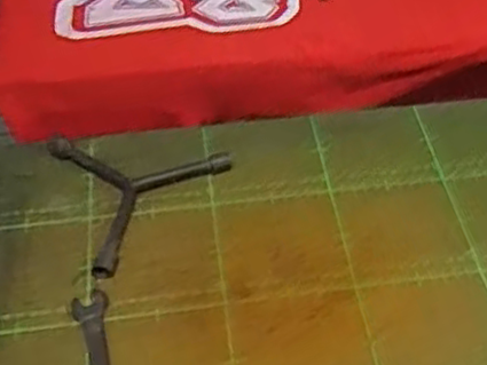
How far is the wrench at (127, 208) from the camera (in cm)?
69.0
